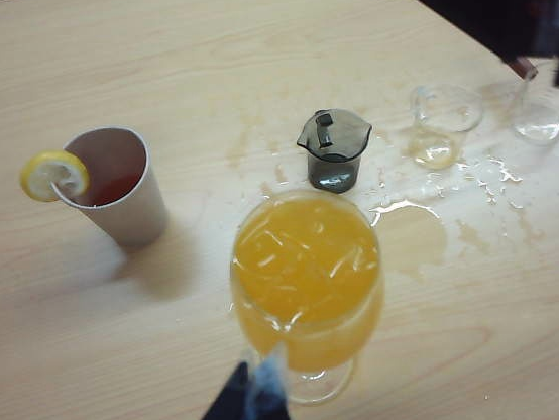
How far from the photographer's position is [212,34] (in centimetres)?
56.2

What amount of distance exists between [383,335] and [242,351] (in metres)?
0.12

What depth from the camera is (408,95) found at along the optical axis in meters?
0.50

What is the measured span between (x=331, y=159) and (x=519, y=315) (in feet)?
0.66

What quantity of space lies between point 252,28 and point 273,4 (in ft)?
0.17

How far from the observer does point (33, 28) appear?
0.58 m

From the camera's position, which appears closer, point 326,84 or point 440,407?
point 440,407

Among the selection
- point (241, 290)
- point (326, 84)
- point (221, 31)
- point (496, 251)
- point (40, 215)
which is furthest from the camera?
point (221, 31)

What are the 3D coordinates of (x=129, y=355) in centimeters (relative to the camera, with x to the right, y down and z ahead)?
(-12.0, 11.7, 37.9)

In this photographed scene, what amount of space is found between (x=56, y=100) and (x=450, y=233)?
0.44 m

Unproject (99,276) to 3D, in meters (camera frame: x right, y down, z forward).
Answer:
(-0.159, 0.058, 0.415)

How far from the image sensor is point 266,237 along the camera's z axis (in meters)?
0.21

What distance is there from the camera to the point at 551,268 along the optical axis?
392 mm

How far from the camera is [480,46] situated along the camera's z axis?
52.6 centimetres

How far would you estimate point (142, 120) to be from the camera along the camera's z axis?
0.50m

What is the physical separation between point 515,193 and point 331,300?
31.8 centimetres

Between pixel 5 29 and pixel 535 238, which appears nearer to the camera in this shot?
pixel 535 238

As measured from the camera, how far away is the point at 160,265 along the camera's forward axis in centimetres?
41.6

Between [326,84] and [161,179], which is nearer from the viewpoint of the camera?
[161,179]

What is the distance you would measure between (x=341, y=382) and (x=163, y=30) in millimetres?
456

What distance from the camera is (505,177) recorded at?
0.44 meters

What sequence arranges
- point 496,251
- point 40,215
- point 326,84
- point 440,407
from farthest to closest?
point 326,84
point 40,215
point 496,251
point 440,407

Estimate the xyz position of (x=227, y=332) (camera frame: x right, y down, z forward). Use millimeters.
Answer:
(-43, 101, 383)
